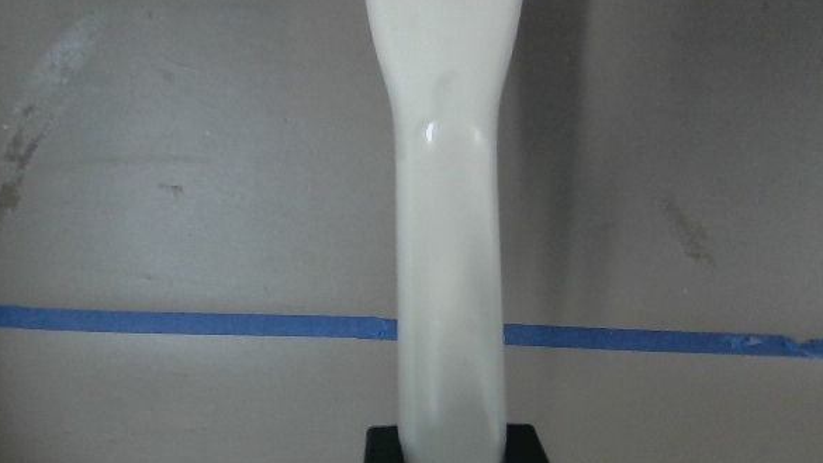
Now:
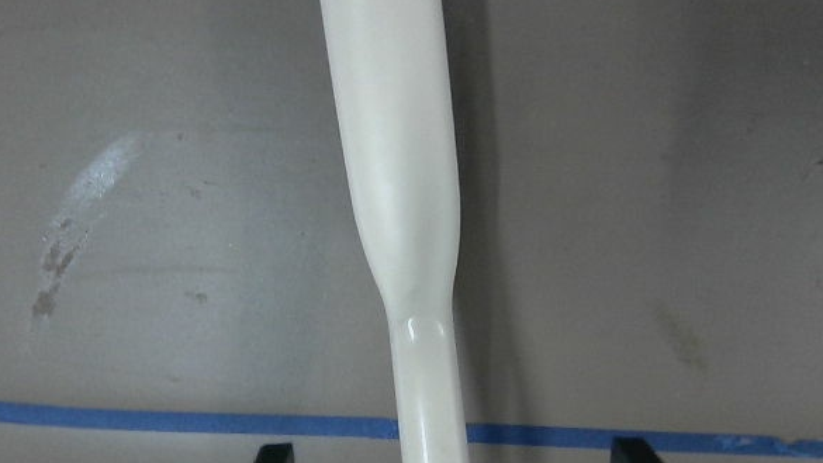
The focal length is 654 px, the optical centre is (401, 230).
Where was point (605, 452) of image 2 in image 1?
[606, 352]
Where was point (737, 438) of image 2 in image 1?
[747, 337]
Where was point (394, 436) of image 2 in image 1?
[374, 337]
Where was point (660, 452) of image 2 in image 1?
[665, 353]
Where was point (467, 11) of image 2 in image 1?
out of view
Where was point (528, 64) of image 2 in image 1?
out of view
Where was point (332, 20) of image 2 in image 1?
out of view
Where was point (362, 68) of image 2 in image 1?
out of view
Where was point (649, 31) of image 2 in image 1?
out of view
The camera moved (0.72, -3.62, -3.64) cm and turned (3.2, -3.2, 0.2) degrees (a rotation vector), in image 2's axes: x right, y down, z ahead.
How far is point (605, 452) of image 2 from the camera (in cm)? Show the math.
In image 1: (606, 352)
Lens distortion: small
With the camera's turn undone = (606, 352) rotated by (-3.2, 3.2, -0.2) degrees = (650, 392)
Disparity in y = 392 - 452 = -60 px
Pixels from centre = 392 - 230 = 162 px
Depth = (focal length * move down - pixels from centre * move ahead) / disparity = (654 * (-3.62) - 162 * (-3.64)) / (-60) = (-2367.48 - (-589.68)) / (-60) = -1777.8 / (-60) = 29.6 cm
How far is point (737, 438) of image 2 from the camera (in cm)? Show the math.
In image 1: (747, 337)
Lens distortion: small
With the camera's turn undone = (747, 337) rotated by (-3.2, 3.2, -0.2) degrees = (800, 378)
Disparity in x = 800 - 737 = 63 px
Pixels from centre = 800 - 401 = 399 px
Depth = (focal length * move right - pixels from centre * move ahead) / disparity = (654 * 0.72 - 399 * (-3.64)) / 63 = (470.88 - (-1452.36)) / 63 = 1923.24 / 63 = 30.5 cm
